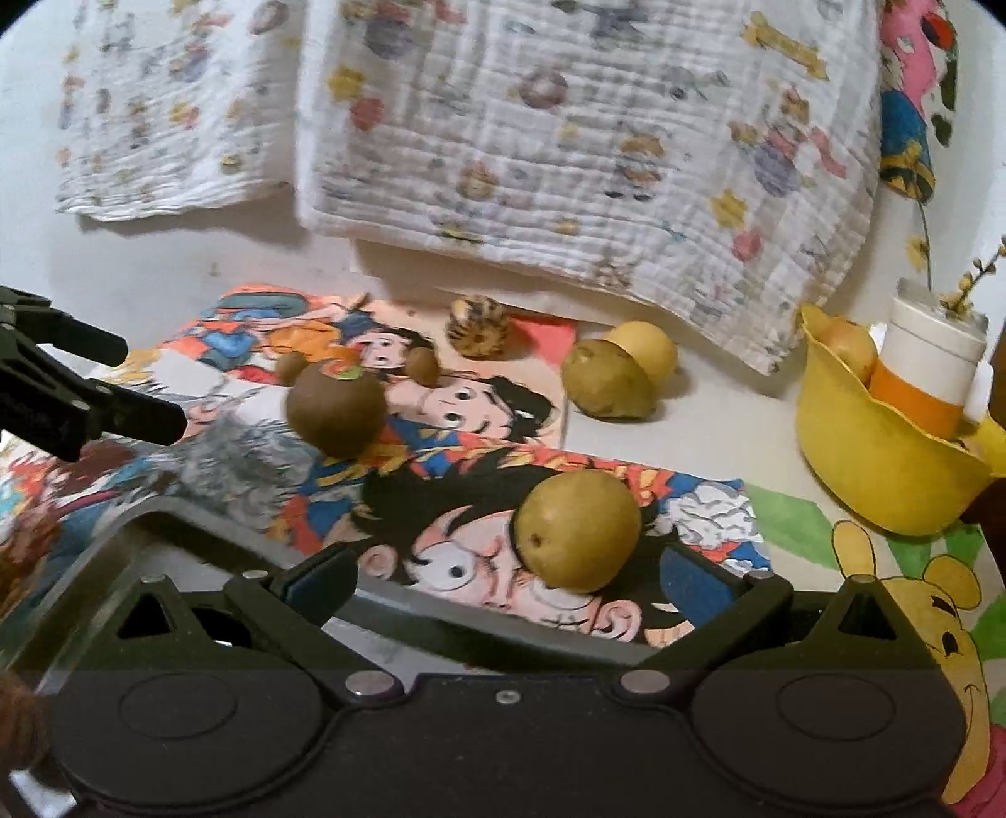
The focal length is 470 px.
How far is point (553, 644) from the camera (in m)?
0.176
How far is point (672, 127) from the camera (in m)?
0.275
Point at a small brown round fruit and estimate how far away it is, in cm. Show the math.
Location: (337, 407)
Edge pixels: (313, 446), (361, 368)
Size in the image = sqrt((361 - 313)^2 + (446 - 368)^2) = 92 px
Physical size: about 5.3 cm
Distance = focal length * physical size / size in the image = 470 * 5.3 / 92 = 27.1 cm
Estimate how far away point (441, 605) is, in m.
0.187
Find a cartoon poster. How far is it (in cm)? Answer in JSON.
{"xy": [511, 399], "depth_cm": 34.2}
